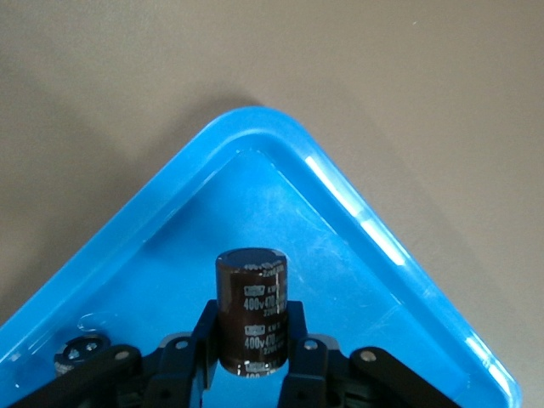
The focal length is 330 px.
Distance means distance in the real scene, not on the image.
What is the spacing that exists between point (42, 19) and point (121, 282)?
5.79 inches

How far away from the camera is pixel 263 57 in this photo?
18.8 cm

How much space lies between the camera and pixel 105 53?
0.567 feet

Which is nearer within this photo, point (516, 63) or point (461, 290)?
point (516, 63)

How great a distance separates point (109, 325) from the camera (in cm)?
20.6

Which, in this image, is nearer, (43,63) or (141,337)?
(43,63)

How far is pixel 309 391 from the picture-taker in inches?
3.44

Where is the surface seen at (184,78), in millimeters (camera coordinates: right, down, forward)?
(-50, -72, 183)

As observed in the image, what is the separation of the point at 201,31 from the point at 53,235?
0.144 m

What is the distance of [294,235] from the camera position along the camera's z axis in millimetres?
214

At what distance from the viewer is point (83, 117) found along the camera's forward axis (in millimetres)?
179

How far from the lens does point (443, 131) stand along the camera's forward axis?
0.722 feet

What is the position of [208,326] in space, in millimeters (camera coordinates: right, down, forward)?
(-27, 49, 135)

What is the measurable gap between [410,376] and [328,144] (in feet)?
0.464

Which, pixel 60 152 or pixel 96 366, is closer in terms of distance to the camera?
pixel 96 366

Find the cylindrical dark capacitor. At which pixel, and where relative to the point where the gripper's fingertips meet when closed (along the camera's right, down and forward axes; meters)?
(250, 308), offset (0.001, -0.024, -0.040)

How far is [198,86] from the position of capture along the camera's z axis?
185 mm

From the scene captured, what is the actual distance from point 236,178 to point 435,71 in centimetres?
14.4
